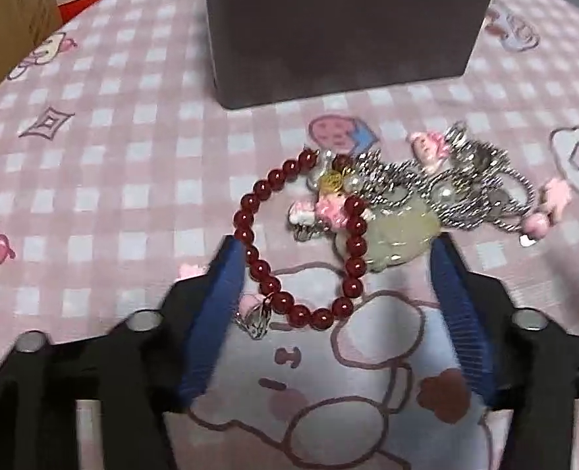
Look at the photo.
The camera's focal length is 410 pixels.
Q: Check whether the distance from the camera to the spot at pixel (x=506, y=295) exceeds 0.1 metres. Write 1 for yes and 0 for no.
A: 0
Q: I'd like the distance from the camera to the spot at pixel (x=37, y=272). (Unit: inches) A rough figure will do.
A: 6 inches
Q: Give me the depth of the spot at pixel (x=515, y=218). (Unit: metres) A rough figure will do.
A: 0.16 metres
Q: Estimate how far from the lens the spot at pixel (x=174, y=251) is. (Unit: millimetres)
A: 155 millimetres
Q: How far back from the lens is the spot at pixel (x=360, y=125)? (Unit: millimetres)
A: 186 millimetres
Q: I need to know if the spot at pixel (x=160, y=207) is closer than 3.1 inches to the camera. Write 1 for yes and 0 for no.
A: 0
